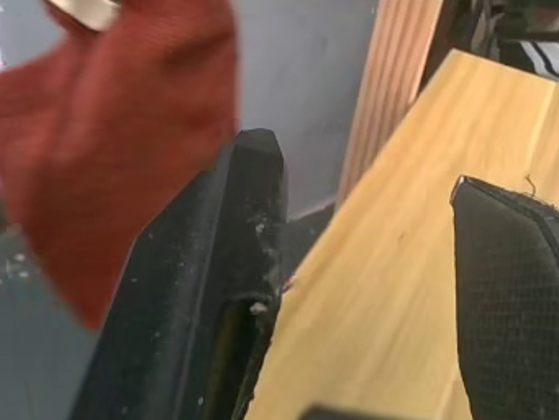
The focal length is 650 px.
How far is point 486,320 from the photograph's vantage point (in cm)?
8.5

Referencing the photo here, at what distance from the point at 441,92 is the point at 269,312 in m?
0.446

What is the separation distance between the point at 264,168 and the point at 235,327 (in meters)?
0.024

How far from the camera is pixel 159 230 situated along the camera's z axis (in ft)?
0.245

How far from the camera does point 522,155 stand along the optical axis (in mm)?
413

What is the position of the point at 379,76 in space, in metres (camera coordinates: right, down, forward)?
(0.093, -0.124, 0.596)

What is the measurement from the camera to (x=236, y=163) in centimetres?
8.3

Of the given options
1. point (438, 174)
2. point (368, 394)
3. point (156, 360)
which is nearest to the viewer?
point (156, 360)

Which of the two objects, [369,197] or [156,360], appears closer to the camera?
[156,360]

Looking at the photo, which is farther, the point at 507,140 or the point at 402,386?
the point at 507,140

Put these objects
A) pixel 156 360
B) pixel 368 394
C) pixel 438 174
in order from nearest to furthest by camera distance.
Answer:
pixel 156 360, pixel 368 394, pixel 438 174

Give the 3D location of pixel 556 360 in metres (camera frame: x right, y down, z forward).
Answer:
(0.029, 0.016, 0.068)

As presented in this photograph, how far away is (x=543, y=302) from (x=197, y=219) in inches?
1.55

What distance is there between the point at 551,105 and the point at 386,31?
160 millimetres

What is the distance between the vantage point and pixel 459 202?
4.08 inches

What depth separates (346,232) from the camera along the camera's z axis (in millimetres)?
384

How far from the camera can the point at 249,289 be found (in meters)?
0.068

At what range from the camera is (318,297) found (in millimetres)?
347

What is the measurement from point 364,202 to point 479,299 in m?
0.316

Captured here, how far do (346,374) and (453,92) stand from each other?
26.1cm

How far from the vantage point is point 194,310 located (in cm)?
6.3

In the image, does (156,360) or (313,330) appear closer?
(156,360)

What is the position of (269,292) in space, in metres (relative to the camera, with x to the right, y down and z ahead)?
(-0.001, 0.009, 0.070)
